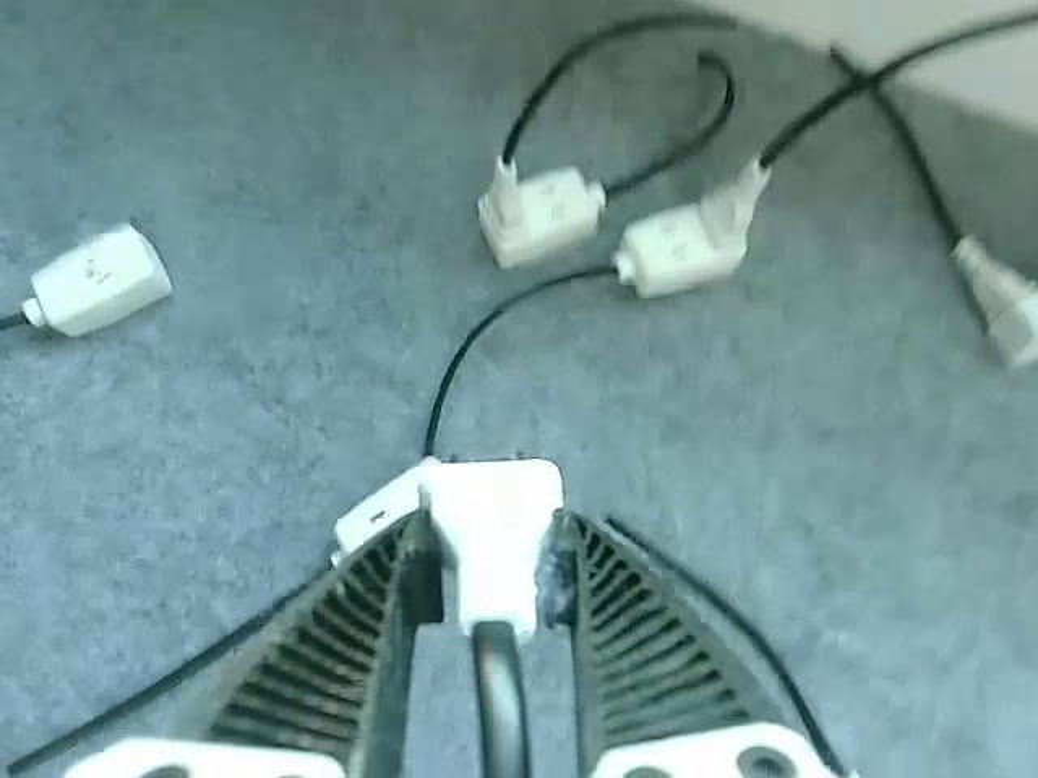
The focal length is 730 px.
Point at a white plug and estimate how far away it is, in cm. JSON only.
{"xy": [109, 276], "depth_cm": 31.8}
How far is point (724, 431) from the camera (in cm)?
31.2
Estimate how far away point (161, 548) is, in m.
0.300
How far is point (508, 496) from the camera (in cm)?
12.5
